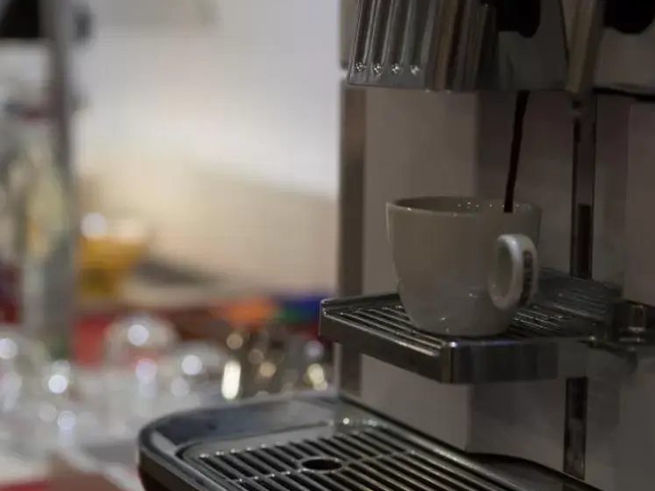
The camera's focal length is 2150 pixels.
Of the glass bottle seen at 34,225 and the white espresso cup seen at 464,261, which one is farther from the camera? the glass bottle
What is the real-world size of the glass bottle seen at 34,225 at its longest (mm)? 255 mm
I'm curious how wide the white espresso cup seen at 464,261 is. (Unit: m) 0.082 m
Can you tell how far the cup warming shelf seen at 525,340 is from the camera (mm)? 1146 mm
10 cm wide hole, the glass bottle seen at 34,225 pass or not yes
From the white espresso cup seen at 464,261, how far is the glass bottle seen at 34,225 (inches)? 39.5 in
